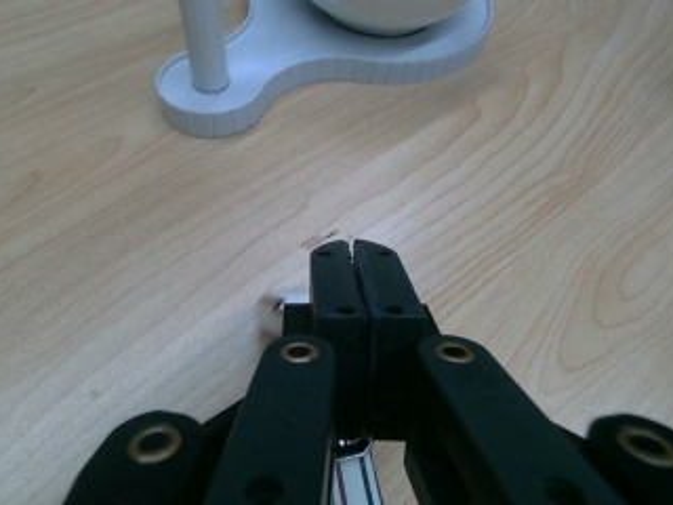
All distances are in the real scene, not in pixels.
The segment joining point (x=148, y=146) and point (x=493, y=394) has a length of 21.7cm.
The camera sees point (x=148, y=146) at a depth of 22.9cm.
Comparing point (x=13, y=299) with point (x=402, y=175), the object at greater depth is point (x=402, y=175).
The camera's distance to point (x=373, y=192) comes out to 23.0cm.
